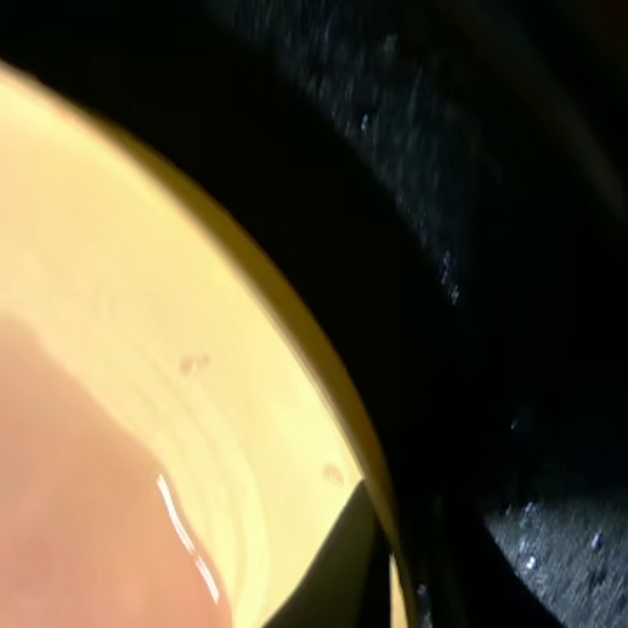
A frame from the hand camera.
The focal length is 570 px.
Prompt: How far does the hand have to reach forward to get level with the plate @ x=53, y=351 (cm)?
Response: About 2.2 cm, forward only.

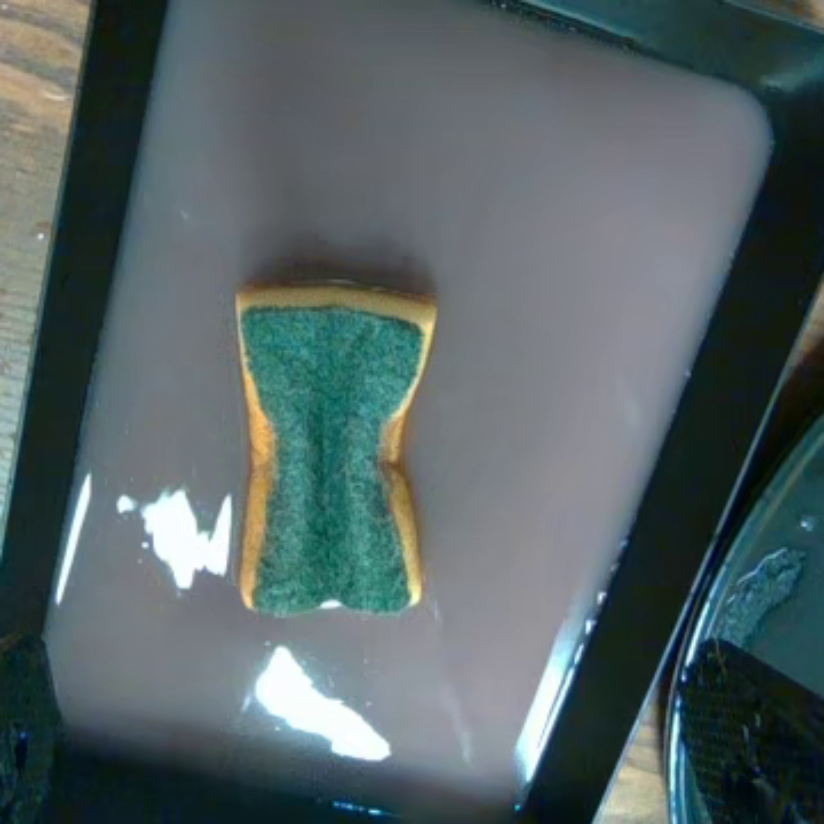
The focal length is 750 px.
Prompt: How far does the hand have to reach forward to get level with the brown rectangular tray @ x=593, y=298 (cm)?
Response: About 14.5 cm, forward only.

